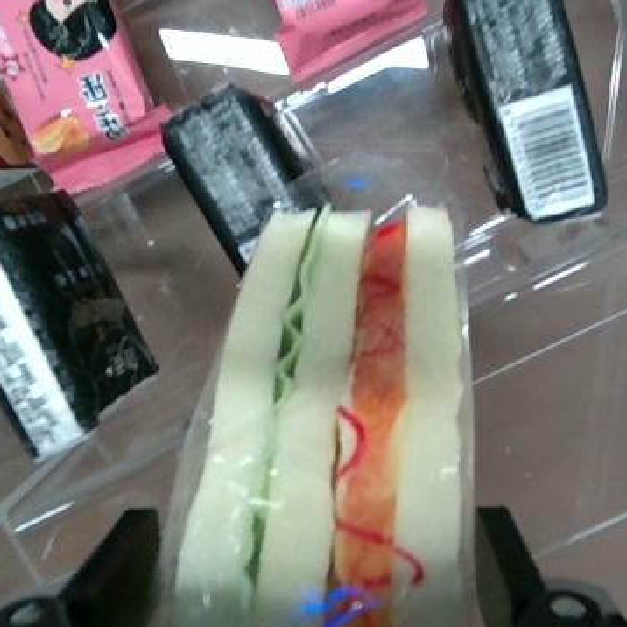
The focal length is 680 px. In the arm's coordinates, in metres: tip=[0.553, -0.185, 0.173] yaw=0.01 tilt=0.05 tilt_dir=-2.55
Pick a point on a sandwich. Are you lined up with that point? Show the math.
Sandwich: at (330, 435)
Spot straight below the gripper: (322, 525)
Gap right in the picture ≈ 0.004 m
Gap up in the picture ≈ 0.029 m
Picture right, in the arm's axes = (cos(yaw), sin(yaw)) = (cos(0.01), sin(0.01)) = (1.000, 0.010)
Picture up, in the arm's axes = (-sin(yaw), cos(yaw)) = (-0.010, 1.000)
Move = gap right × picture right + gap up × picture up = 0.004 × (1.000, 0.010) + 0.029 × (-0.010, 1.000) = (0.004, 0.029) m
Goal = tip + move = (0.553, -0.185) + (0.004, 0.029) = (0.557, -0.156) m
Length of the move = √(0.004² + 0.029²) = 0.029 m
Lined up (within 0.02 m)? 0.029 ≥ 0.02, so no
